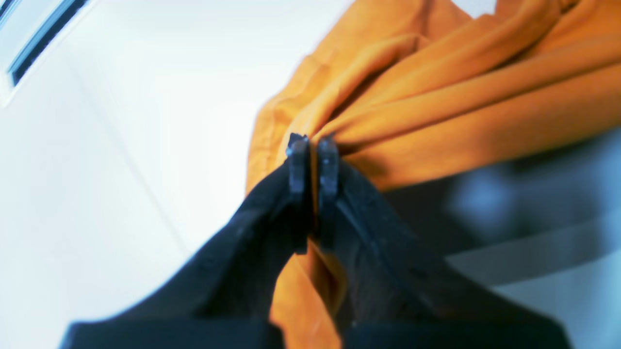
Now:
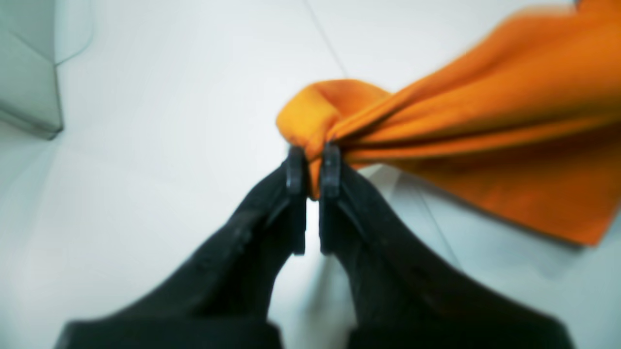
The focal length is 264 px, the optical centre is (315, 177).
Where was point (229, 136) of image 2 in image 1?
[66, 280]
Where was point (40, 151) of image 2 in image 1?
out of view
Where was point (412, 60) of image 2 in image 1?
[207, 154]
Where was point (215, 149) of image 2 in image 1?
[56, 296]
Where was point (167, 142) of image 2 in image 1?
[18, 298]
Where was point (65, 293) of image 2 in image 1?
out of view
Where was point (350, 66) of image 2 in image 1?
[157, 174]
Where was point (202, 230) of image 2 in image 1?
out of view
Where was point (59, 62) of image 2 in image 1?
out of view
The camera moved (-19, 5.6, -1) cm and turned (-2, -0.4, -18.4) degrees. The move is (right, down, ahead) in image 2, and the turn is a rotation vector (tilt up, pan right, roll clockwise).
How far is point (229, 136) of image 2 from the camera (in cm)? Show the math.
Match in image 1: (66, 280)
Lens distortion: small
Without the rotation = (66, 280) rotated by (2, 0.4, 18.4) degrees = (53, 187)
Parallax in x = 53 - 229 = -176 px
Pixels from centre = 53 - 315 = -262 px
Depth = (focal length * move right - pixels from centre * move ahead) / parallax = (264 * (-19) - (-262) * (-1)) / (-176) = (-5016 - 262) / (-176) = -5278 / (-176) = 30.0 cm
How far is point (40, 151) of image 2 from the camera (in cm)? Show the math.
Match in image 1: out of view, so can't triangulate
Depth by eye ~ 34.9 cm
